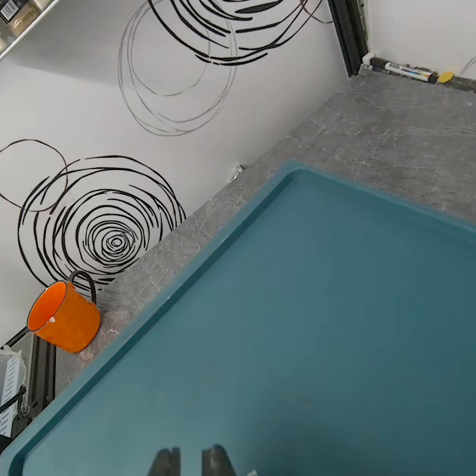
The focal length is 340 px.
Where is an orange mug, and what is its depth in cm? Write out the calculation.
Position in the image: (66, 318)
Edge pixels: (42, 292), (99, 326)
Span in pixels = sqrt((99 - 42)**2 + (326 - 292)**2) = 66 px
Physical span ~ 11.1 cm
Depth = focal length * physical span / span in pixels = 340 * 11.1 / 66 = 57.2 cm
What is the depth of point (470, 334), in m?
0.095
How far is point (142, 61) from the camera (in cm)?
53.1
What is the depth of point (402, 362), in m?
0.099
